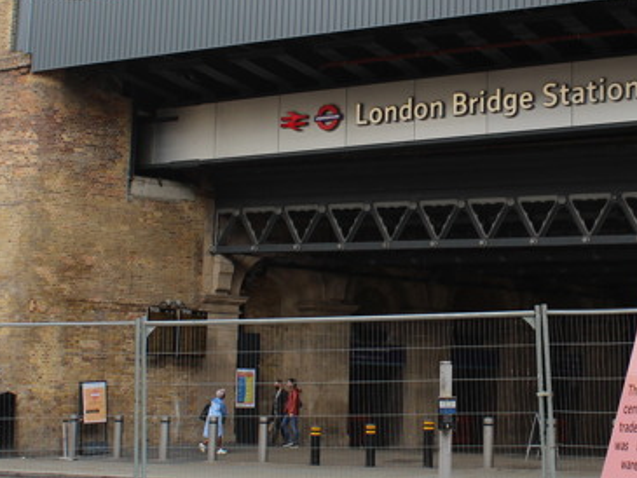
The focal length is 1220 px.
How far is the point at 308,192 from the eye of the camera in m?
27.0

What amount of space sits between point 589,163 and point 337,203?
5.61 m

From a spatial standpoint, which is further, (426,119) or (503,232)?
(503,232)

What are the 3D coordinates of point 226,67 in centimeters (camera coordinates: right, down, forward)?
(-196, -365, 2581)

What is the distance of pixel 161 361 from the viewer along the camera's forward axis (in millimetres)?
20466

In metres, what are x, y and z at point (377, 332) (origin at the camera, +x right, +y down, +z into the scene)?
(0.63, 0.98, 12.79)

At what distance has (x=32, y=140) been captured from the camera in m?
25.6

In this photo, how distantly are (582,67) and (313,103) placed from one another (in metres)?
5.95

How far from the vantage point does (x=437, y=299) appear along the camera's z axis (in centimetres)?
3415

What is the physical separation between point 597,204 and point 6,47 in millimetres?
13055

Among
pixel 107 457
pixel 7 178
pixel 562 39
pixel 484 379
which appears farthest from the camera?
pixel 7 178

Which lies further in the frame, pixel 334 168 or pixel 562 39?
pixel 334 168

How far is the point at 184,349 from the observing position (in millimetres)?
19059

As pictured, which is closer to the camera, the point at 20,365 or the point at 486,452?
the point at 486,452

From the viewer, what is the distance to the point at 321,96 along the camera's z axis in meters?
25.5

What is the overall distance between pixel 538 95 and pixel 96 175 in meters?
9.74

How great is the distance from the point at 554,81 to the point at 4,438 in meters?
12.5

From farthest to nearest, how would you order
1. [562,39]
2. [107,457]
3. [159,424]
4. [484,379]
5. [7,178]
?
[7,178]
[562,39]
[159,424]
[107,457]
[484,379]

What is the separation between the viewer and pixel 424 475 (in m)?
14.4

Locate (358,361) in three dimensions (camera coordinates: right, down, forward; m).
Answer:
(0.43, 1.31, 12.94)

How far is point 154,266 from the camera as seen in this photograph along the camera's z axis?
89.1ft

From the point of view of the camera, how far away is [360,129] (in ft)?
81.7

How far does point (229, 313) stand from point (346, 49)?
7.42 metres
